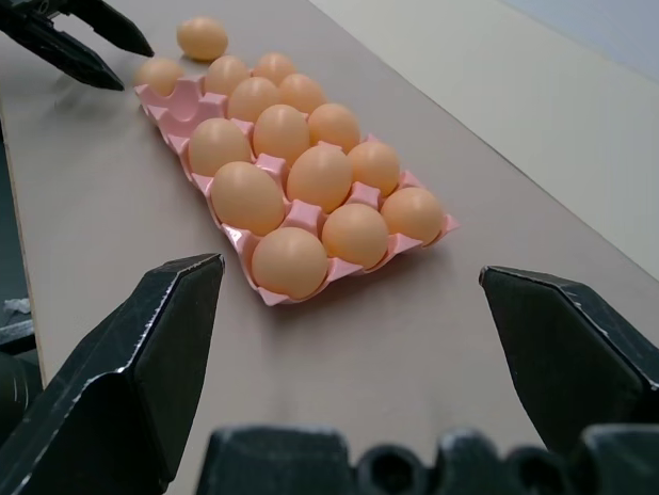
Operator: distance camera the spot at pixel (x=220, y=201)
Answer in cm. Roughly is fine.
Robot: 24 cm.
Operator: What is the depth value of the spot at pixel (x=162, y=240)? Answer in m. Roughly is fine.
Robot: 0.26 m.
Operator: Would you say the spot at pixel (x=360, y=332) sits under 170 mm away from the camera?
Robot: No.
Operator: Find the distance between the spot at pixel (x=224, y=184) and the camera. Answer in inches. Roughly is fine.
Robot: 10 in.
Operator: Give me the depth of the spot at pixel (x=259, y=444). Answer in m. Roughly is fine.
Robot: 0.05 m.
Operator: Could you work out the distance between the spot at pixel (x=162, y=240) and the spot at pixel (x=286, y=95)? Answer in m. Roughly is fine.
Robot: 0.15 m.
